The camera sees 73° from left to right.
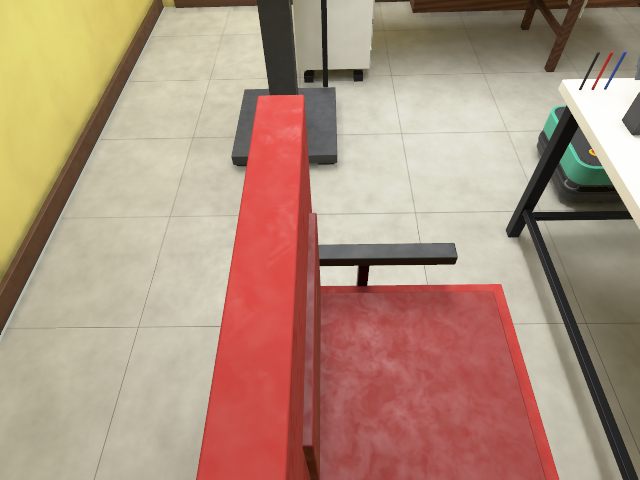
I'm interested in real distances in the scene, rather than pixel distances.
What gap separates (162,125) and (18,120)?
78.2 centimetres

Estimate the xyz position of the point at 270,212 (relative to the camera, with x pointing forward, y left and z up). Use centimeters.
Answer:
(56.6, 6.5, 3.6)

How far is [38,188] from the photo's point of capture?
2050 millimetres

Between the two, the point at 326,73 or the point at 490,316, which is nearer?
the point at 490,316

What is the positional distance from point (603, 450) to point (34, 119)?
2.68 m

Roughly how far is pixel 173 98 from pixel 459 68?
188.1cm

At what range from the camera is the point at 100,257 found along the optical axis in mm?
1981

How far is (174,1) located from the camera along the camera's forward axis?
3490mm

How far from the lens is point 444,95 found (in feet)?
8.79

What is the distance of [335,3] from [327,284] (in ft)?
5.27

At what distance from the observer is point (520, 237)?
1.98 m

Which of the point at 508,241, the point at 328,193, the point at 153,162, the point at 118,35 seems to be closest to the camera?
the point at 508,241

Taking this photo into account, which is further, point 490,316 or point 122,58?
point 122,58

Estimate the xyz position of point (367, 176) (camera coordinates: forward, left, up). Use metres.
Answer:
(2.257, -0.249, 0.333)

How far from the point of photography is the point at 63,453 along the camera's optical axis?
1.47m

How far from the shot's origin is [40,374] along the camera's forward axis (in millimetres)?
1646

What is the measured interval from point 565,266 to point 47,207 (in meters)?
2.39

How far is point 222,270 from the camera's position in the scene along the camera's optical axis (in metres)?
1.92

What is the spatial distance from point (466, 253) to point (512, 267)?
0.20 metres

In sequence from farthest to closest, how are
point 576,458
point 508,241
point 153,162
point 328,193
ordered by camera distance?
1. point 153,162
2. point 328,193
3. point 508,241
4. point 576,458

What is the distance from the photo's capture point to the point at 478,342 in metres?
1.10

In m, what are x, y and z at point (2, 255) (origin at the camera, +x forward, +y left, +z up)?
(1.820, 1.344, -0.066)

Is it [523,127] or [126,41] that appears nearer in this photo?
[523,127]
